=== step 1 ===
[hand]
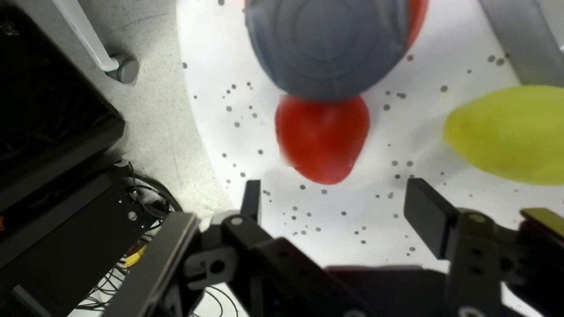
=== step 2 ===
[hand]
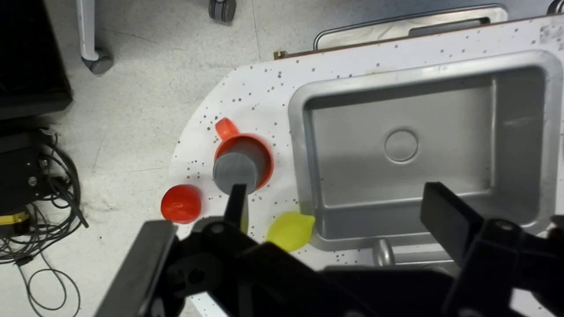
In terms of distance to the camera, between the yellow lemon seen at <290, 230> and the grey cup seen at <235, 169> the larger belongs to the yellow lemon.
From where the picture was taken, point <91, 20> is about 76.1 cm away.
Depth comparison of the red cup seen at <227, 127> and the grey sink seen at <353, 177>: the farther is the grey sink.
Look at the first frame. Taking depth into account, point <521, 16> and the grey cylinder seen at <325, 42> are 9.2 cm apart.
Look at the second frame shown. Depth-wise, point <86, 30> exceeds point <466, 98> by 38.5 cm.
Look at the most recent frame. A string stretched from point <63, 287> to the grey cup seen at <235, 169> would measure 117.1 cm.
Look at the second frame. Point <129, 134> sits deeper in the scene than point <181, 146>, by 57.4 cm.
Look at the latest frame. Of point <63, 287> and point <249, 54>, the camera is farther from point <63, 287>.
